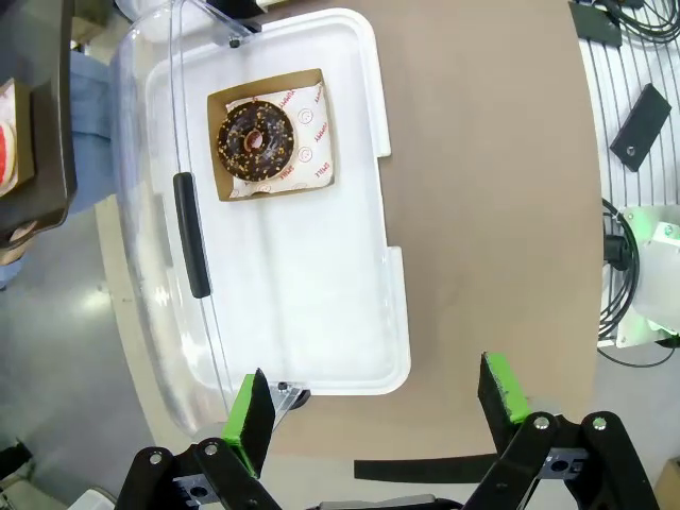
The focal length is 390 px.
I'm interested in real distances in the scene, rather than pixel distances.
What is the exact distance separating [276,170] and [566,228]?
35.3cm

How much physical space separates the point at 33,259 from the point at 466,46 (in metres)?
1.848

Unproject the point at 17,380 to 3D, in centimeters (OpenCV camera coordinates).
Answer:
(-172.2, 64.4, 153.6)

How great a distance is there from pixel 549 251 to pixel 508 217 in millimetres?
71

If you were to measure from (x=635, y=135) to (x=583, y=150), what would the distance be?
0.721 ft

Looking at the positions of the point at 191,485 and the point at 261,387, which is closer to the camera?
the point at 191,485

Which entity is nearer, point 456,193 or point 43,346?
point 456,193

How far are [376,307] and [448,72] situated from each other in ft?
0.943

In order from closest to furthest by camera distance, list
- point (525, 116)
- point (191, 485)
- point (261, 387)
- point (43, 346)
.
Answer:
point (191, 485), point (261, 387), point (525, 116), point (43, 346)

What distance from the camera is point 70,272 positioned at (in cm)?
139.5

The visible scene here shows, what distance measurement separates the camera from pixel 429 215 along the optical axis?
1.402 ft

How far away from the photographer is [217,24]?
0.386 metres

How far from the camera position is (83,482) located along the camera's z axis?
1612 mm

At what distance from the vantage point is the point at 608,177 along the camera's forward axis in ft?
1.724

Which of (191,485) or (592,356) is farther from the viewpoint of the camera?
(592,356)

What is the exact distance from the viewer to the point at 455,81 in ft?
1.314

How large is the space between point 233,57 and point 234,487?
44.0 cm

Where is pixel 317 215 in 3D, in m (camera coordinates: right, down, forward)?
(-0.016, -0.053, 0.418)

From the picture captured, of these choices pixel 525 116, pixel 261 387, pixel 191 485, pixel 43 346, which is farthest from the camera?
pixel 43 346

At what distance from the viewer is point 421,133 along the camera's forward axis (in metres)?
0.413

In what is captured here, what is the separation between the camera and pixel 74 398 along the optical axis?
1.503 m

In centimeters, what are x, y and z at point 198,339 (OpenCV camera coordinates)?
(-16.6, 9.4, 45.2)

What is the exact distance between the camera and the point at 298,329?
0.441 meters
